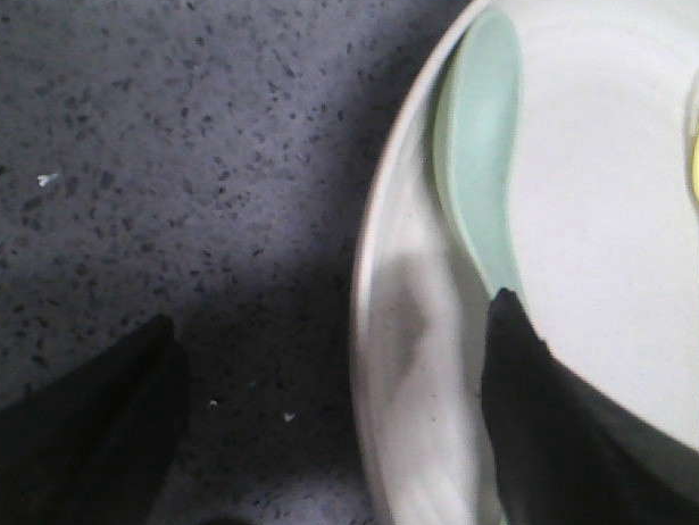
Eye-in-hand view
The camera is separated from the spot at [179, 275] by 13 cm.
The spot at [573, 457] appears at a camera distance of 8 cm.
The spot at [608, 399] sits 9 cm from the camera.
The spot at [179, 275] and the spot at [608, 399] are 9 cm apart.
